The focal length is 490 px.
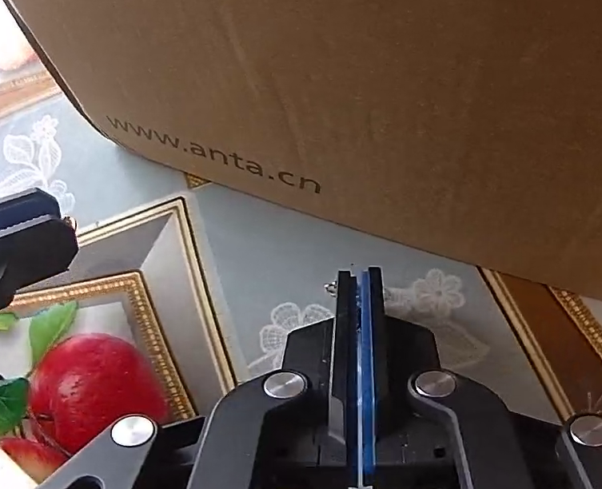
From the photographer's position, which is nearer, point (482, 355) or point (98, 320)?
point (482, 355)

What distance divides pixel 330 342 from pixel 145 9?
7.4 centimetres

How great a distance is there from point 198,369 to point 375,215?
2.37 inches

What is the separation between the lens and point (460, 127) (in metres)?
0.075

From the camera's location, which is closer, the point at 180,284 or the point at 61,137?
the point at 180,284

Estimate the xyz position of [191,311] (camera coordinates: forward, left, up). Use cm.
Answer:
(13.0, 3.0, -1.8)

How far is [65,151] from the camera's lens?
0.162 m

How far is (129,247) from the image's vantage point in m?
0.141

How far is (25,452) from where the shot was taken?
0.390ft

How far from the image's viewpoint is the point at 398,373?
90 mm

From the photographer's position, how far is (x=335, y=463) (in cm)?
7.4

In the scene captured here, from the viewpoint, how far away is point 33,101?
177 millimetres

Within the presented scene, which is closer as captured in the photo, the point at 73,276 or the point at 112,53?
the point at 112,53

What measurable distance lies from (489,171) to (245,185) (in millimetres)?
74

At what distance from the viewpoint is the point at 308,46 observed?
2.85 inches

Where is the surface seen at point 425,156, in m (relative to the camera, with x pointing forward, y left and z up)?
(0.087, -0.023, 0.016)

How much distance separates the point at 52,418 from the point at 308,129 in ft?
0.354
